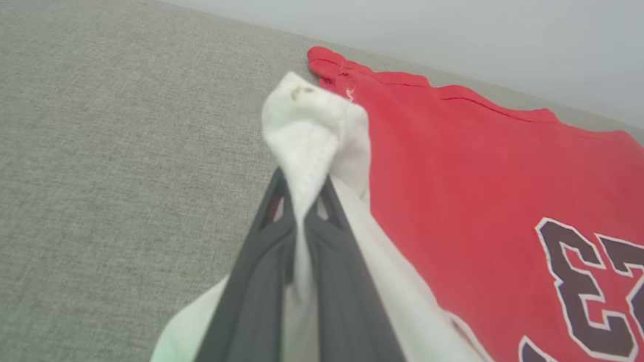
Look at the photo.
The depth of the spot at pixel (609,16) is 0.507m.
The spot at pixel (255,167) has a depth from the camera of 0.207m.
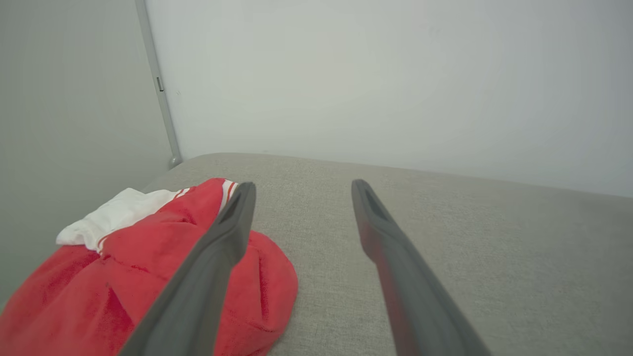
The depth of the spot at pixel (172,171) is 0.445m.
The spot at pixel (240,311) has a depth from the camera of 0.164m.
